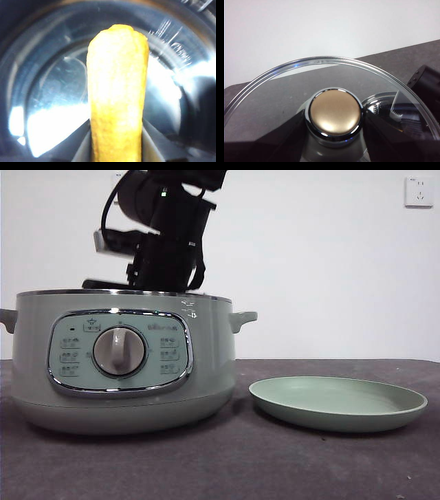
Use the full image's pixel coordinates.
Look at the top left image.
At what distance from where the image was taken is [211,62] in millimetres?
148

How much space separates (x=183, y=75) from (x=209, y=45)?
3.6 cm

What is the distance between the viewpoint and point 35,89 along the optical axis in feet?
0.547

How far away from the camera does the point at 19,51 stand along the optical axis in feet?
0.488

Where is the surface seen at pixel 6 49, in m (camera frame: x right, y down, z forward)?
(-0.075, -0.023, 0.142)

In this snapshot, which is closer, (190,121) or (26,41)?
(26,41)

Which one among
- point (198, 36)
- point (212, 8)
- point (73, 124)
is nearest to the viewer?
point (212, 8)

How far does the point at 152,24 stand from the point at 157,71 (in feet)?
0.158

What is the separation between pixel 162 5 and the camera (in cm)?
14.3

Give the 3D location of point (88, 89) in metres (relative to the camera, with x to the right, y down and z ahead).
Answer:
(-0.011, 0.005, 0.104)

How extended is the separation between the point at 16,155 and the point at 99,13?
0.137 metres

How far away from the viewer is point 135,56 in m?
0.096

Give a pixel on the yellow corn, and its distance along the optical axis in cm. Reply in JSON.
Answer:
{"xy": [117, 94], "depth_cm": 9.6}

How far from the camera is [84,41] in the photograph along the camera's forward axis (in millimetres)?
166

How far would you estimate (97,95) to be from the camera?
9.8 centimetres

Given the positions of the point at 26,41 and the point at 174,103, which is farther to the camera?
the point at 174,103

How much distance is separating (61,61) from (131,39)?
0.306 ft

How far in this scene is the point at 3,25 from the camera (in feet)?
0.426
